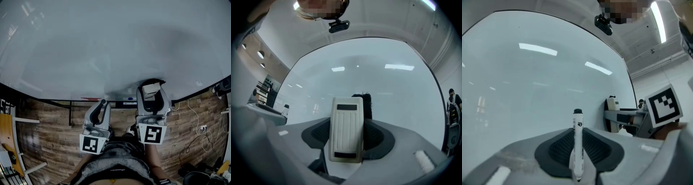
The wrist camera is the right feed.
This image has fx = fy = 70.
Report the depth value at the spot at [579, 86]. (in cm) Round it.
19 cm
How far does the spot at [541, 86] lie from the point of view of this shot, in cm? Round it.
14 cm
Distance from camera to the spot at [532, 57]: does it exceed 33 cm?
Nope
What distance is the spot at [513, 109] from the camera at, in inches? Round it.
4 in
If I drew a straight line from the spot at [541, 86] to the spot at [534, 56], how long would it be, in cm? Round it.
9 cm
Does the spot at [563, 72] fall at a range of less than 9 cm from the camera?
Nope
